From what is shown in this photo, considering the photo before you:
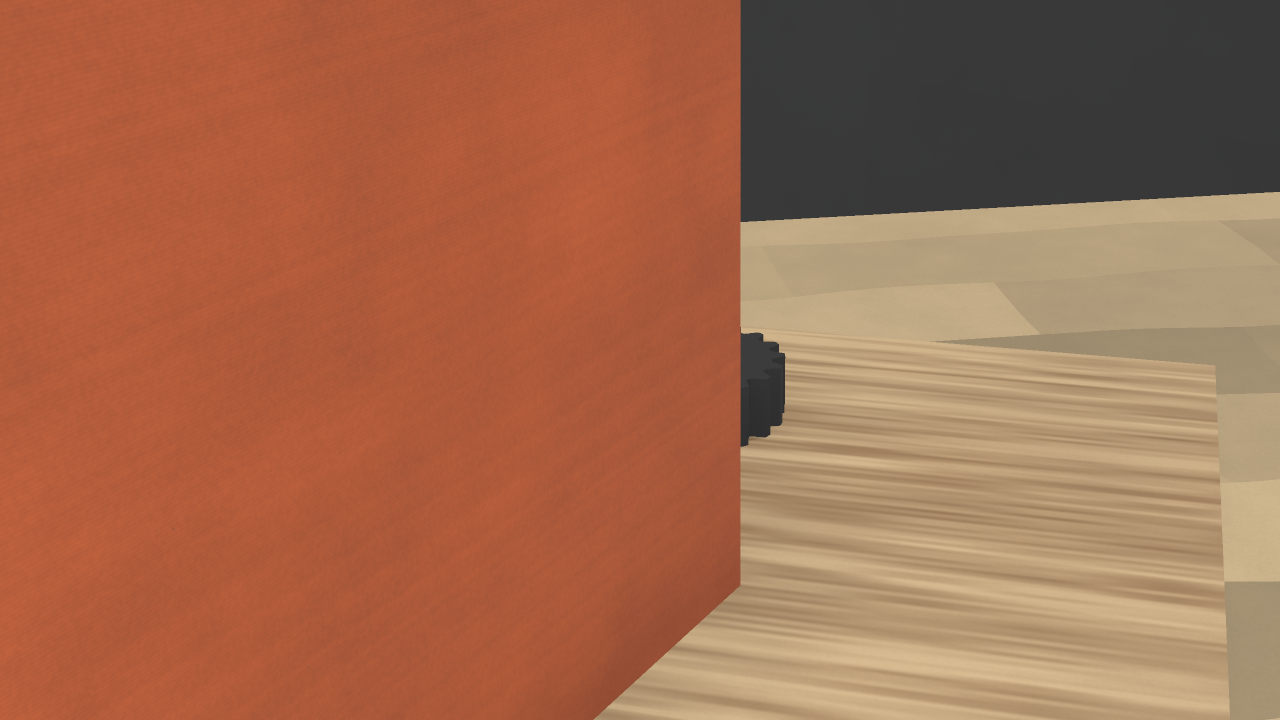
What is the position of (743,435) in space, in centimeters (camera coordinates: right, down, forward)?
(2.5, 1.8, 42.6)

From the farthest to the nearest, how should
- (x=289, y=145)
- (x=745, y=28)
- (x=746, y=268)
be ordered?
(x=745, y=28) > (x=746, y=268) > (x=289, y=145)

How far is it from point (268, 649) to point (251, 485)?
25 mm

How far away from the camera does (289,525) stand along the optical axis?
0.236 metres

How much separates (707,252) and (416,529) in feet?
0.297

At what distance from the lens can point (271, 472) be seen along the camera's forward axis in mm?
231

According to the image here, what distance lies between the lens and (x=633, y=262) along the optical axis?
30.2cm

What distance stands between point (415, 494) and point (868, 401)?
21.2 cm

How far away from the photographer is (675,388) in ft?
1.062

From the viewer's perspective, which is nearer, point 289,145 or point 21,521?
point 21,521

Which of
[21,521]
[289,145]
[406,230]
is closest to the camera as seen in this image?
[21,521]

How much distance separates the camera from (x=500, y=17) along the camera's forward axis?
0.840ft

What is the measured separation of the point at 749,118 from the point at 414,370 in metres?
0.660

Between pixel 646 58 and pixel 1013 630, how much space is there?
13.8cm

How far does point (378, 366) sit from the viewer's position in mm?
246

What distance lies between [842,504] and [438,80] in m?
0.183

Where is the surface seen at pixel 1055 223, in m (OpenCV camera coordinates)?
(0.139, -0.046, 0.585)

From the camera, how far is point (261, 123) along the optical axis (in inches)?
8.55

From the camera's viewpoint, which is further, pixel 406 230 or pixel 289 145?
pixel 406 230

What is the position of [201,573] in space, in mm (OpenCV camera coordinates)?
(-56, 27, 223)

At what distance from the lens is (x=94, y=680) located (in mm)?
210

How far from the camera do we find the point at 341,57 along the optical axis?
0.747 feet
